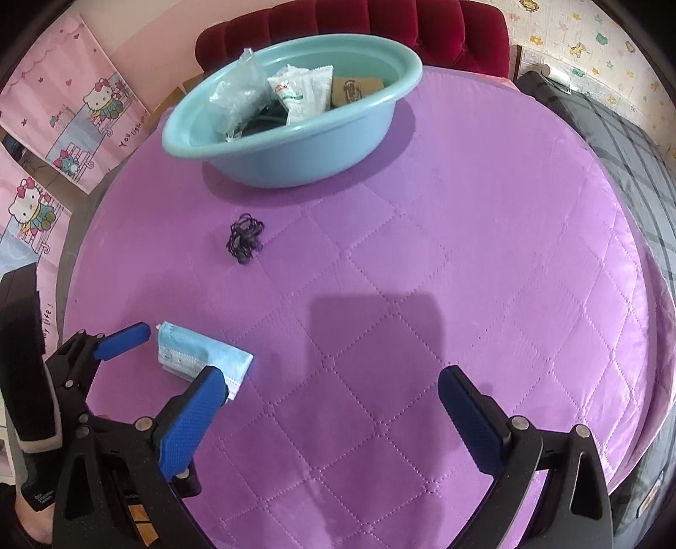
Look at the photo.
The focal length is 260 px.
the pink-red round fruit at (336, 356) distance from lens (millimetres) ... No pink-red round fruit visible.
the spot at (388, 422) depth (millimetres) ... 158
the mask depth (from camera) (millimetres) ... 170
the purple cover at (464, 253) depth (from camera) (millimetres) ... 183
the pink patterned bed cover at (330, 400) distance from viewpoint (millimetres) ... Not in the image.
